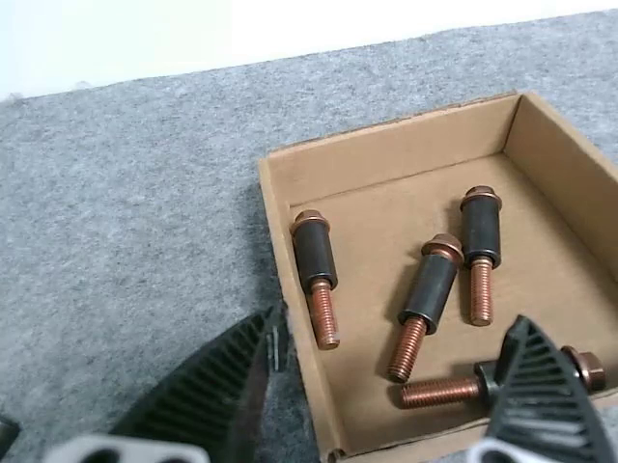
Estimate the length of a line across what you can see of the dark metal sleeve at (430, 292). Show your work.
Actual span ≈ 1.5 cm
Edges: (413, 285), (446, 299)
Span in pixels = sqrt((446 - 413)^2 + (299 - 285)^2) = 36 px
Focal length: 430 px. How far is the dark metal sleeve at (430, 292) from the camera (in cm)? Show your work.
Distance from the camera = focal length * actual span / span in pixels = 430 * 1.5 / 36 = 17.9 cm
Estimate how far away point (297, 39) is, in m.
0.379
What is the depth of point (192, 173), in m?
0.295
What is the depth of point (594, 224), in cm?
20.8
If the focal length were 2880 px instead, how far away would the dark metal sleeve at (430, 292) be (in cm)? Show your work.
Distance from the camera = focal length * actual span / span in pixels = 2880 * 1.5 / 36 = 120.0 cm
